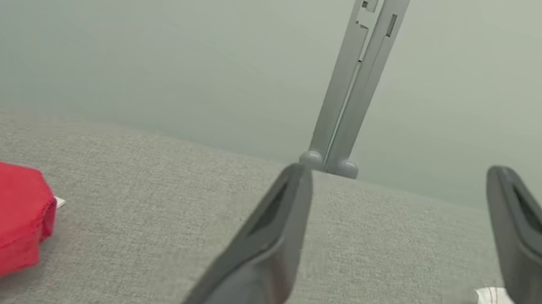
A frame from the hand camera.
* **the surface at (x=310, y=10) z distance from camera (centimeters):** 65.2
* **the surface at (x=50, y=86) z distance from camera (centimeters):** 73.8
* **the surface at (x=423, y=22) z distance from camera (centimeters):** 64.2
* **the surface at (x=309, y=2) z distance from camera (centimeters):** 64.7
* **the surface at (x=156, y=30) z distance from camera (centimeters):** 68.7
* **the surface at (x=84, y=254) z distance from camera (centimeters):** 28.0
